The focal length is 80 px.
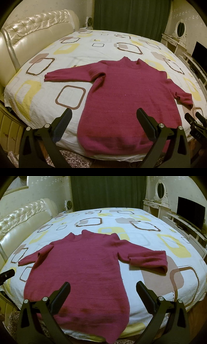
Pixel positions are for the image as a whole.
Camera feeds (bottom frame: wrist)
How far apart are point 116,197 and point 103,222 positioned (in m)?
2.435

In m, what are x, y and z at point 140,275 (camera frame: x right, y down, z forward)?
(0.119, 0.051, 0.231)

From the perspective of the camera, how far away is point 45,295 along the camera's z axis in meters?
0.180

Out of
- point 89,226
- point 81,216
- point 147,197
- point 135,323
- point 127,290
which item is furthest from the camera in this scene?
point 147,197

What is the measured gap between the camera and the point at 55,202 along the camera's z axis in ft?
4.925

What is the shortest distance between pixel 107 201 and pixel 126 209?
1.571 metres

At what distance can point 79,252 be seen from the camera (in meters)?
0.320

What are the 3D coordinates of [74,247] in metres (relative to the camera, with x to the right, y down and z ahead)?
(-0.132, -0.053, 0.347)

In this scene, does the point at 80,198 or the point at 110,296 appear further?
the point at 80,198

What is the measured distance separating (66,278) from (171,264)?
0.402 meters

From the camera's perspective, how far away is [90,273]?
24.2cm

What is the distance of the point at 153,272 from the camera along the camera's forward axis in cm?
23.0

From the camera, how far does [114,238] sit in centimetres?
36.2

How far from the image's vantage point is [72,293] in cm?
19.2

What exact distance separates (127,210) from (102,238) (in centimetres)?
102.2

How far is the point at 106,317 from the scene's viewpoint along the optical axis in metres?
0.144

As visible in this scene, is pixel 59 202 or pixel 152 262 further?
pixel 59 202
